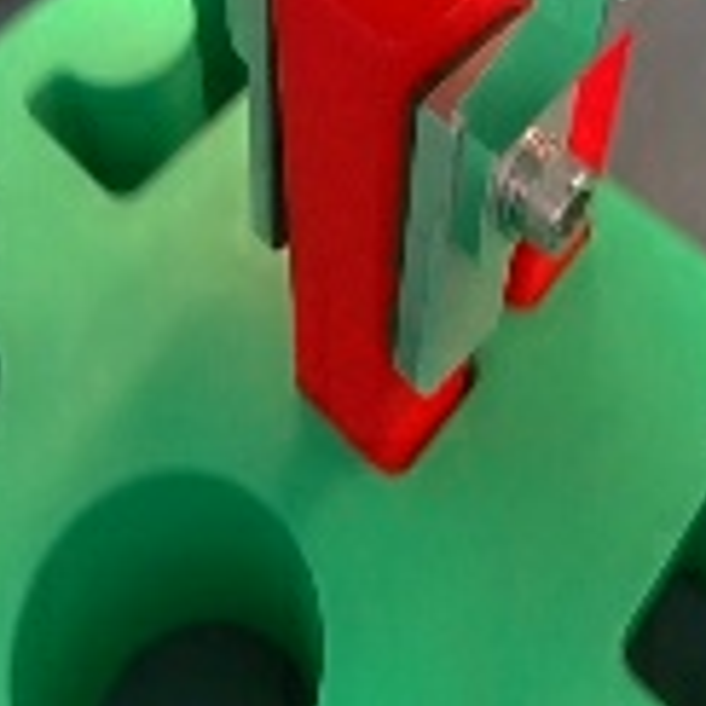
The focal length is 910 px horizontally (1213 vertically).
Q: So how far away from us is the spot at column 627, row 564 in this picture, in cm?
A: About 15.9 centimetres.
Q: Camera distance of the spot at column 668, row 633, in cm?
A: About 20.4 centimetres.
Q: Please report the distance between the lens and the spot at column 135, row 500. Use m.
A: About 0.168 metres.
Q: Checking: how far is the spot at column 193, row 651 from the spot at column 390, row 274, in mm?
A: About 92 millimetres.
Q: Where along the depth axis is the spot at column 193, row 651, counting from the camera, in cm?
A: About 19.7 centimetres.
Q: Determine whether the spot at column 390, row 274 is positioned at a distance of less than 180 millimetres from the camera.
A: Yes.
